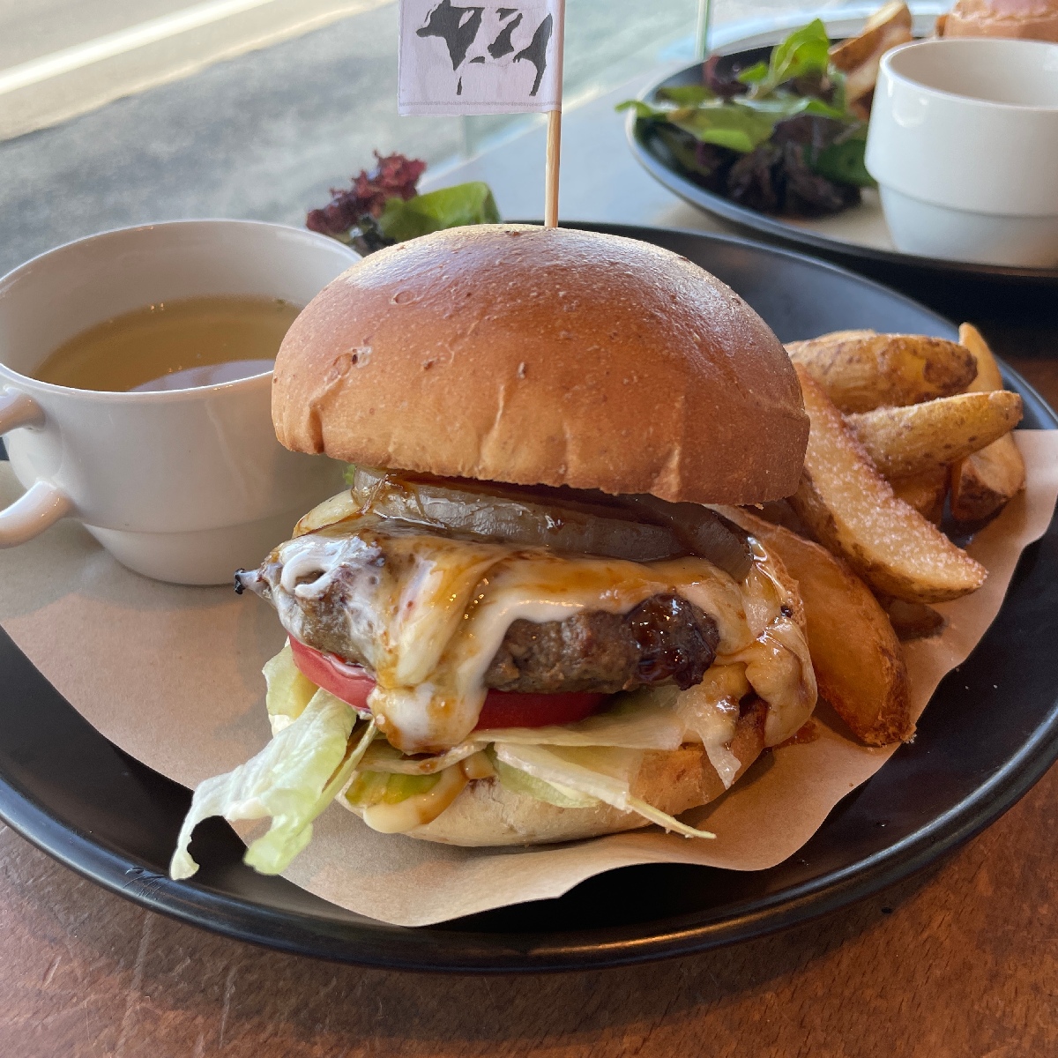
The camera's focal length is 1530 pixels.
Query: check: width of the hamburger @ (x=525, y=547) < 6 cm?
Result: no
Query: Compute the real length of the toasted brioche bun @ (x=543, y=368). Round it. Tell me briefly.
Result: The object referred to as the toasted brioche bun @ (x=543, y=368) is roughly 10 cm long.
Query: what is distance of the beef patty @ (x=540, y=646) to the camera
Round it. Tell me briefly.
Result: The beef patty @ (x=540, y=646) appears at a camera distance of 29 cm.
